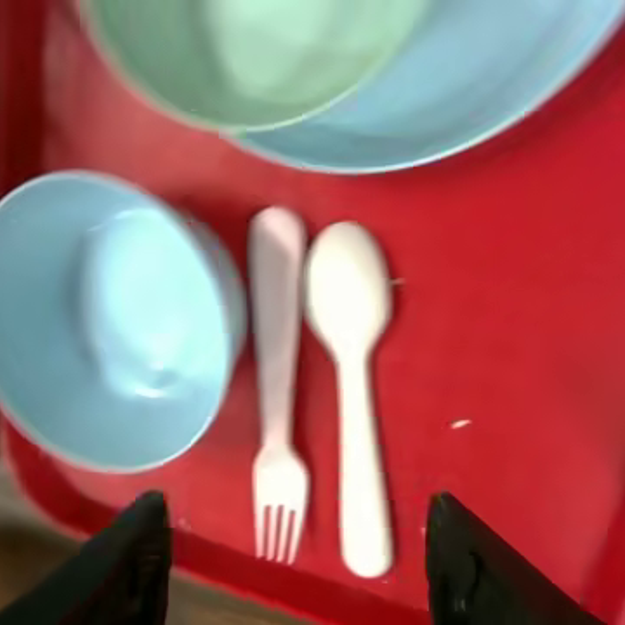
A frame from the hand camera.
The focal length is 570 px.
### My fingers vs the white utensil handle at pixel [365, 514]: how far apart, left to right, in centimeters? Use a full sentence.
The lateral move that lines the hand up with the white utensil handle at pixel [365, 514] is 2.9cm right.

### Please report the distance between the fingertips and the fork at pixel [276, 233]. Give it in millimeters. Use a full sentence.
The distance from the fingertips to the fork at pixel [276, 233] is 148mm.

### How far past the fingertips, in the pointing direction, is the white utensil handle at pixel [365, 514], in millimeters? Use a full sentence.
The gripper's remaining advance to be level with the white utensil handle at pixel [365, 514] is 115mm.

